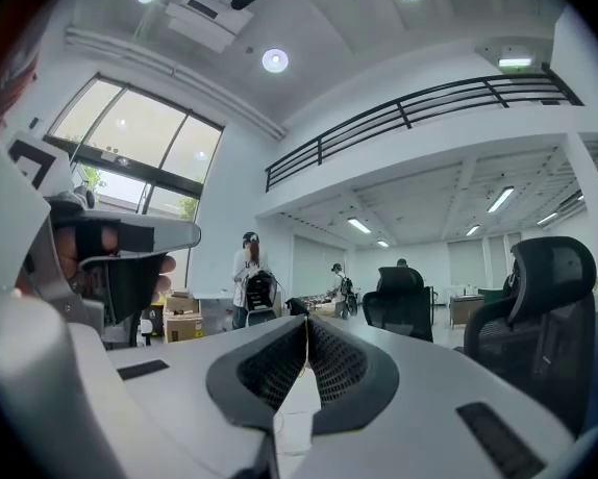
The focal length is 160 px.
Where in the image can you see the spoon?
[307,343]

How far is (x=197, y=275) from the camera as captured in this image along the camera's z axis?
7.519 feet

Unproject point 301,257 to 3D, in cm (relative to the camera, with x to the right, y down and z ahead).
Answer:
(6.7, 49.2, 419.2)

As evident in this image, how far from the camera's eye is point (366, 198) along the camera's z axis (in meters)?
2.709

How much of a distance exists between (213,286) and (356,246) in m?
5.579

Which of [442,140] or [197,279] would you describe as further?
[197,279]

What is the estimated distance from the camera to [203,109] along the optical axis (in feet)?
8.296

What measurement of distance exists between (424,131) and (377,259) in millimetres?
5404

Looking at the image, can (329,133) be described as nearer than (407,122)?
No

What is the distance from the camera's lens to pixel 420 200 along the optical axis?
248.7cm

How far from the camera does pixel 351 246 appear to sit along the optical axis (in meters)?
6.030

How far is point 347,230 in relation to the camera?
462.0 cm

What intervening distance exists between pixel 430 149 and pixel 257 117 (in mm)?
3584

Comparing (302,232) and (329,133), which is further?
(302,232)

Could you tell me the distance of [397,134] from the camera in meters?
1.448

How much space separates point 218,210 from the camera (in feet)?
8.810

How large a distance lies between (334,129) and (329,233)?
329.1 centimetres

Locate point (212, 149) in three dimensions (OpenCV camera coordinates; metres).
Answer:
(-1.886, -1.921, 2.885)
